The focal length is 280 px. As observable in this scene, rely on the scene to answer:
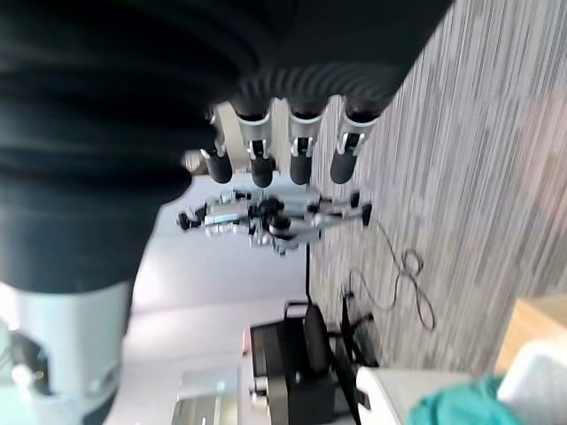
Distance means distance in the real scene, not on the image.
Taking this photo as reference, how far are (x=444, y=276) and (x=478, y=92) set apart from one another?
28.25 inches

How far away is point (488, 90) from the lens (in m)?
0.912

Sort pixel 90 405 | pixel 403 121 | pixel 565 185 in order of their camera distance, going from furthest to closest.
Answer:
1. pixel 403 121
2. pixel 565 185
3. pixel 90 405

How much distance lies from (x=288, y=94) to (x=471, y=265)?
1.246 metres

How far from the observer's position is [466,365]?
1.115 m

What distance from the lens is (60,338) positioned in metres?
0.082

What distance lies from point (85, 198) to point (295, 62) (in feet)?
0.191

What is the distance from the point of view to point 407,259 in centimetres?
143.3

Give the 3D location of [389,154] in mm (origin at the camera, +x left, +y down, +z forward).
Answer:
(-628, -377, 1477)

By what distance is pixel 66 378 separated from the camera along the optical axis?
0.090 metres

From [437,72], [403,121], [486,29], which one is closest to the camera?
[486,29]

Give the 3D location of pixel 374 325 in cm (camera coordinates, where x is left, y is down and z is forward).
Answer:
(-69.4, 66.4, 186.9)

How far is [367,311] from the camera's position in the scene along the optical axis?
6.346 ft

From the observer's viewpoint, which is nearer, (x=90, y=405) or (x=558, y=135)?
(x=90, y=405)

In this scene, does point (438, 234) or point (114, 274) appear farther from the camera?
point (438, 234)

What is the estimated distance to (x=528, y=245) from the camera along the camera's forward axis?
84.7 cm

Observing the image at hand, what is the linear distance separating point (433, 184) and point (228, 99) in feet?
4.382

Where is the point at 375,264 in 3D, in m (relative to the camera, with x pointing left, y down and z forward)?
(-0.660, 0.241, 1.758)

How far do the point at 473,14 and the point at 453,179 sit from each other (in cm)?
55.1

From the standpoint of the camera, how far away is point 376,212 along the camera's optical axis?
1.681 meters

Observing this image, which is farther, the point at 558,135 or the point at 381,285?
the point at 381,285

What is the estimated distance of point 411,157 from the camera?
131.3cm

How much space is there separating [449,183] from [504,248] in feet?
1.030
